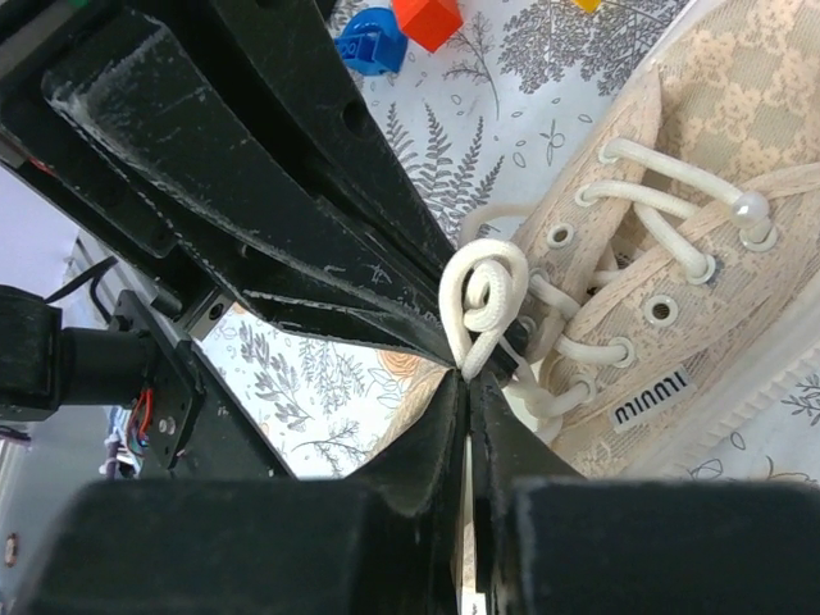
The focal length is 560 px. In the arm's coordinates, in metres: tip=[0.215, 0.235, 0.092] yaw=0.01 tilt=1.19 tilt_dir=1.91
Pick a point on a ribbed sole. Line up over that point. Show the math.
Ribbed sole: at (756, 381)
Spot straight below the gripper: (613, 393)
Gap right in the picture ≈ 0.058 m
Gap up in the picture ≈ 0.000 m
Picture right, in the arm's axes = (cos(yaw), sin(yaw)) = (cos(0.01), sin(0.01)) = (1.000, 0.010)
Picture up, in the arm's axes = (-sin(yaw), cos(yaw)) = (-0.010, 1.000)
Move = gap right * picture right + gap up * picture up = 0.058 * (1.000, 0.010) + 0.000 * (-0.010, 1.000) = (0.058, 0.001) m
Target = tip + move = (0.215, 0.235) + (0.058, 0.001) = (0.273, 0.236) m
Distance to move = sqrt(0.058^2 + 0.001^2) = 0.058 m
Lined up to begin with (within 0.02 m)? 0.058 >= 0.02, so no
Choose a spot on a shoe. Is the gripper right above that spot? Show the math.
Shoe: at (741, 218)
Spot straight below the gripper: (613, 393)
Gap right in the picture ≈ 0.064 m
Gap up in the picture ≈ 0.039 m
Picture right, in the arm's axes = (cos(yaw), sin(yaw)) = (cos(0.01), sin(0.01)) = (1.000, 0.010)
Picture up, in the arm's axes = (-sin(yaw), cos(yaw)) = (-0.010, 1.000)
Move = gap right * picture right + gap up * picture up = 0.064 * (1.000, 0.010) + 0.039 * (-0.010, 1.000) = (0.064, 0.040) m
Target = tip + move = (0.215, 0.235) + (0.064, 0.040) = (0.279, 0.275) m
Distance to move = sqrt(0.064^2 + 0.040^2) = 0.075 m
Lined up (within 0.02 m)? 0.075 >= 0.02, so no
